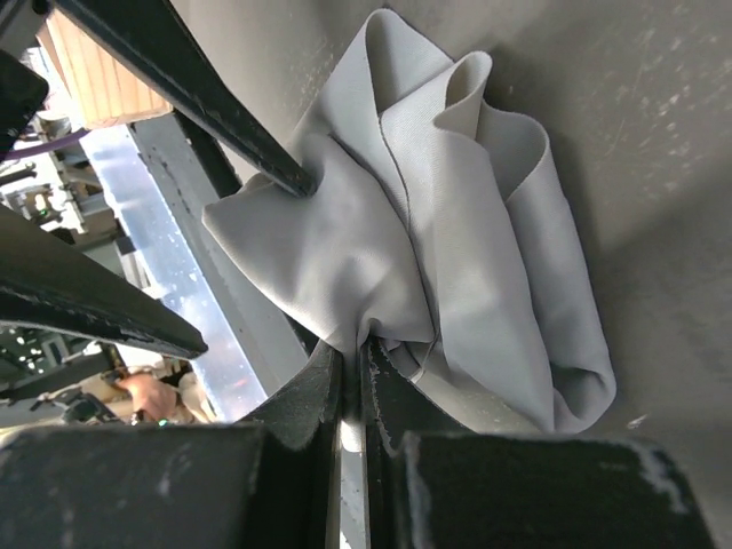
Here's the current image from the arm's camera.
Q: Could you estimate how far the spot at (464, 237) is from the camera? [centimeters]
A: 7.9 cm
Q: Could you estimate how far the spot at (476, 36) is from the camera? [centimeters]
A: 8.3 cm
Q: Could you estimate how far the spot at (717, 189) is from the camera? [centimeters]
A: 6.1 cm
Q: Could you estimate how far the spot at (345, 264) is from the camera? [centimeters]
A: 11.6 cm
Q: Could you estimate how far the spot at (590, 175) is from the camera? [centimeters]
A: 7.6 cm
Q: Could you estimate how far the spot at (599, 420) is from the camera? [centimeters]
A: 9.5 cm
